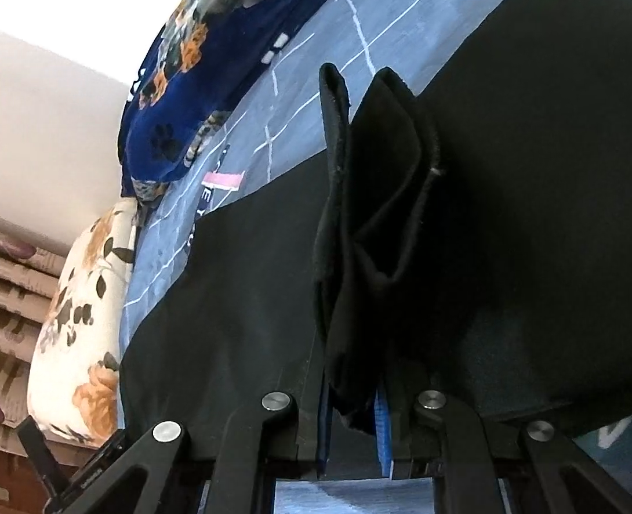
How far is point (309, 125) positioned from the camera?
26.9cm

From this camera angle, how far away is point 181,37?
43.0 centimetres

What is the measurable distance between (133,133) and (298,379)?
2.007ft

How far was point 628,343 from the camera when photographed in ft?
0.227

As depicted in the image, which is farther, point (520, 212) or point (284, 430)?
point (520, 212)

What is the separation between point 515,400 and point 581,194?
0.227 ft

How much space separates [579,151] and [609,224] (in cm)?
2.8

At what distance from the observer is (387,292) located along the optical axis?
0.093 metres

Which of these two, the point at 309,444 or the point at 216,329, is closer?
the point at 309,444

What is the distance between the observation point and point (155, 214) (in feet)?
2.276

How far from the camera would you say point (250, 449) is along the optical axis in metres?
0.063

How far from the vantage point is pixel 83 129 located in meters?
0.675

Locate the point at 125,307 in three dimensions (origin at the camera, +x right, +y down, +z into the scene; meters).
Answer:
(-0.376, 0.102, 0.629)

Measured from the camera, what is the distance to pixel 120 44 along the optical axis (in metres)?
0.525

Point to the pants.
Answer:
[616, 205]

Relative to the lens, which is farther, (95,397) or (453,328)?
(95,397)

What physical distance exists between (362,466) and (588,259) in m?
0.115

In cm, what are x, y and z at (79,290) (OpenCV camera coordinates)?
(-58.5, 8.9, 74.1)
